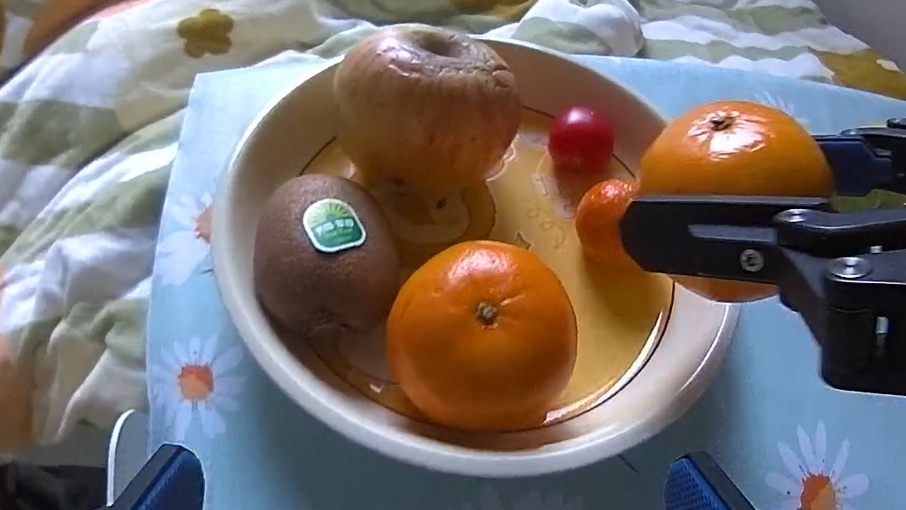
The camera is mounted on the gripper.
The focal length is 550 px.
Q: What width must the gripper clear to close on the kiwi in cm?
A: 4.7 cm
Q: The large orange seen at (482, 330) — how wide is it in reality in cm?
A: 5.5 cm
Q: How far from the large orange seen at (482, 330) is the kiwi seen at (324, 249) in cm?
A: 5.6 cm
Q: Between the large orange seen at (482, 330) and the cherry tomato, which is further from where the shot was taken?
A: The cherry tomato
